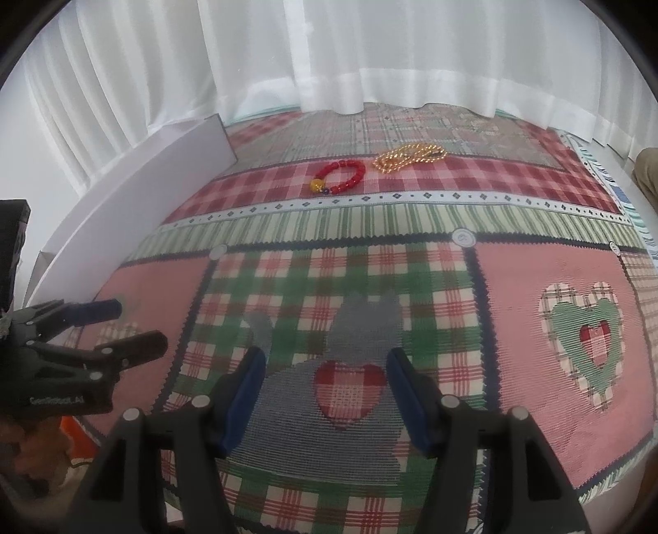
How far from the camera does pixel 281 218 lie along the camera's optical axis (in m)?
0.261

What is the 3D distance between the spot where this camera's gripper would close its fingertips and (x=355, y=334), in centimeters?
4.8

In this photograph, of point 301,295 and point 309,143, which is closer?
point 301,295

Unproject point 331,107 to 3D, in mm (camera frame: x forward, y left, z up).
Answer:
(434, -15, 367)

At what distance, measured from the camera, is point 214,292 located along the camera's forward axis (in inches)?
8.70

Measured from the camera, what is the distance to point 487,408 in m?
0.121

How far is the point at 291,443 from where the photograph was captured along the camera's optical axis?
0.135m

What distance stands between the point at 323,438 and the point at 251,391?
71 mm

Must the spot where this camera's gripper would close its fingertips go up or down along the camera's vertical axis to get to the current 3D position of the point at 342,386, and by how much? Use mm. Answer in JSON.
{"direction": "down", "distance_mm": 30}

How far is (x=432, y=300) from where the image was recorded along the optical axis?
0.571 ft

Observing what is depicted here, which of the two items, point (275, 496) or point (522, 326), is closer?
point (275, 496)

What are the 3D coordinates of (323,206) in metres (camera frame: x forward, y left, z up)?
(0.260, 0.001, 0.081)

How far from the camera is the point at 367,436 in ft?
0.428

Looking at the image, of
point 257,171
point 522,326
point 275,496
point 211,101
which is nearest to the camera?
point 275,496

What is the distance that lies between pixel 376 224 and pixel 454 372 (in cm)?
14.7

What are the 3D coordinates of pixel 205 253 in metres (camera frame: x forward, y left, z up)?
(0.257, 0.132, 0.032)

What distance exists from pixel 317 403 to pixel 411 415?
3.33 inches

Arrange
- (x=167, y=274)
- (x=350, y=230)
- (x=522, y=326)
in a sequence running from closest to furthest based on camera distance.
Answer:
(x=522, y=326) < (x=350, y=230) < (x=167, y=274)

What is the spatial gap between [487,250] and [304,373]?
0.594 feet

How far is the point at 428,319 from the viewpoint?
0.166 metres

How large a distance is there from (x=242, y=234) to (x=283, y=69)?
0.493m

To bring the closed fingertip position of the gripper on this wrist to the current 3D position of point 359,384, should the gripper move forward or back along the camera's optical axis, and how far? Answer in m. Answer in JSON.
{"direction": "forward", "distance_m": 0.023}

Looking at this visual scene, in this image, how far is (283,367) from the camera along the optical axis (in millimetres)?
168

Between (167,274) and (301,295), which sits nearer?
(301,295)

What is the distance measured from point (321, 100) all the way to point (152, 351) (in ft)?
1.780

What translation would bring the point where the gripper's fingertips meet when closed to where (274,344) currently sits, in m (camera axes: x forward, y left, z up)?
(0.050, 0.038, -0.009)

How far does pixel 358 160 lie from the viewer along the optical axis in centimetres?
30.3
